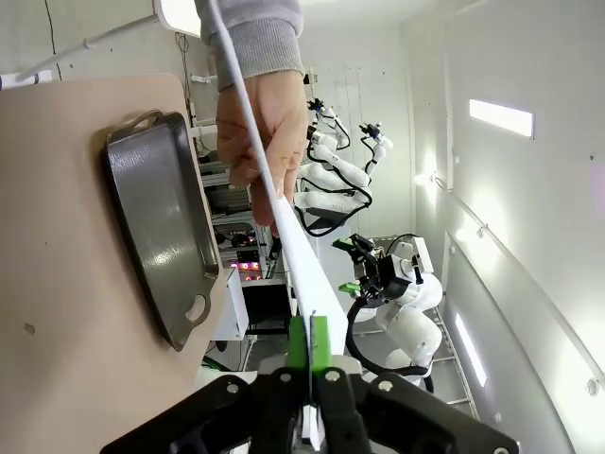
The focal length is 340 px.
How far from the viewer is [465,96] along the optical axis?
302.0cm

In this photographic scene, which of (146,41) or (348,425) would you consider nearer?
(348,425)

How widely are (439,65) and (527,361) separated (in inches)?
129.54

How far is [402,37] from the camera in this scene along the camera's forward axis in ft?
15.027

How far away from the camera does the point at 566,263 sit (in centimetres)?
172.5

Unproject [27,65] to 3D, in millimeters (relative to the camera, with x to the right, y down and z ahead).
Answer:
(-1200, -706, 1028)

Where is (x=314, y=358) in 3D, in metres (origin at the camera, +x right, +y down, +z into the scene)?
(0.005, 0.045, 0.109)

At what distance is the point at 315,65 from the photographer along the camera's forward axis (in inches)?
188.85

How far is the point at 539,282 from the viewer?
2.080 m

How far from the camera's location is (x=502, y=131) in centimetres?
244.0

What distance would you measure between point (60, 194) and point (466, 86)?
3535mm

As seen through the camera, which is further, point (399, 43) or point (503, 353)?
point (399, 43)

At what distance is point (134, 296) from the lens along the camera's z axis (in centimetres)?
48.7

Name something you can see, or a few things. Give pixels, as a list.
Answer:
- sheet (294, 237)

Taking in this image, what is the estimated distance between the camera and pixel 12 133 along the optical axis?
0.846ft

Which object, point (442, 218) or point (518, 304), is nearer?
point (518, 304)

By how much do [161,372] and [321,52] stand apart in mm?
5115

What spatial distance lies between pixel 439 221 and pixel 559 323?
285.7 cm
